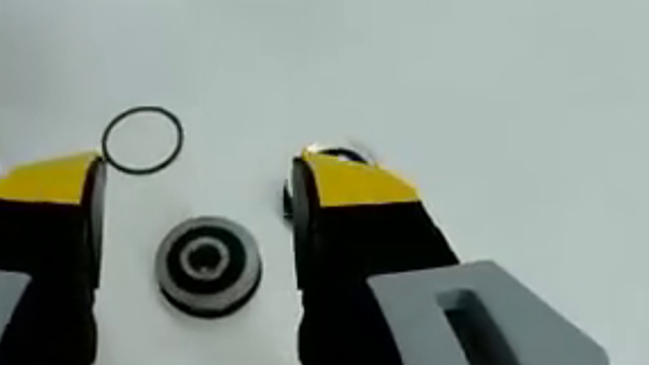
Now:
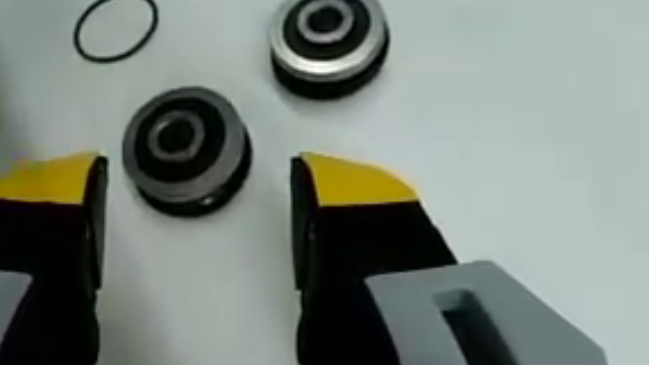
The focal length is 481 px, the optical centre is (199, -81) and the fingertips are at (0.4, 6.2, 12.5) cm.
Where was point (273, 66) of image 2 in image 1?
[284, 201]
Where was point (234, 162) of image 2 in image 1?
[252, 279]
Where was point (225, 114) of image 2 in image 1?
[245, 242]
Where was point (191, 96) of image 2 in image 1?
[217, 225]
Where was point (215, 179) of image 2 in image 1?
[236, 293]
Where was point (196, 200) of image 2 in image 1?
[219, 308]
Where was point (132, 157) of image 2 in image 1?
[163, 268]
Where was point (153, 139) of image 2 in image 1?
[184, 258]
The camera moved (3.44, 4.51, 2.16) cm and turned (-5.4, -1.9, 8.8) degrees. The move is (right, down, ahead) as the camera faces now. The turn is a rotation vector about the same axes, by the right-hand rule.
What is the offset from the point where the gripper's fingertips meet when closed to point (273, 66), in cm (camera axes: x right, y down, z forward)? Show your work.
In image 1: (284, 201)
Lens distortion: too large to triangulate
Depth by eye ≈ 17.0 cm
Right of the camera ≈ 2.7 cm
Down from the camera ≈ 5.4 cm
From the fingertips = (right, down, depth) − fingertips = (2.7, 5.4, 17.0) − (0.4, 6.2, 12.5) = (2.3, -0.8, 4.5) cm
Between the fingers? no
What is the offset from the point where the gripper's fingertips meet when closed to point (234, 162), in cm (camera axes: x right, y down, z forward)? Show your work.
In image 1: (252, 279)
Lens distortion: too large to triangulate
Depth by eye ≈ 13.4 cm
Right of the camera ≈ 1.1 cm
Down from the camera ≈ 7.4 cm
From the fingertips = (right, down, depth) − fingertips = (1.1, 7.4, 13.4) − (0.4, 6.2, 12.5) = (0.7, 1.2, 0.9) cm
Between the fingers? maybe
